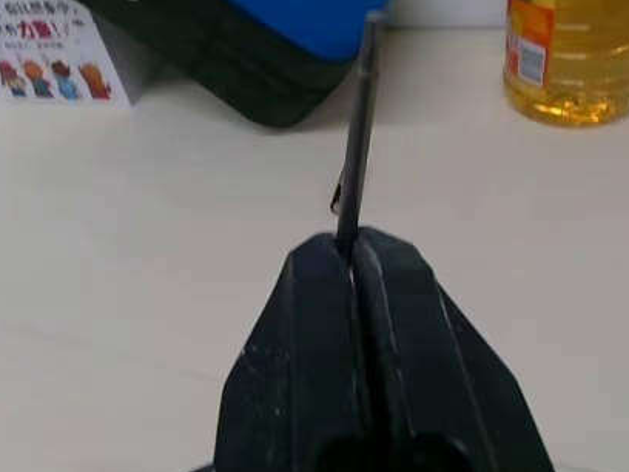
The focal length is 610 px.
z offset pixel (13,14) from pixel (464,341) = 452 millimeters
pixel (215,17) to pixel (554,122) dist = 252 millimeters
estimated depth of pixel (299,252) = 87 millimeters
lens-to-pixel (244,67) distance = 426 millimeters
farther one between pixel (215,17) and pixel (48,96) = pixel (48,96)
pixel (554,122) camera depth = 445 millimeters
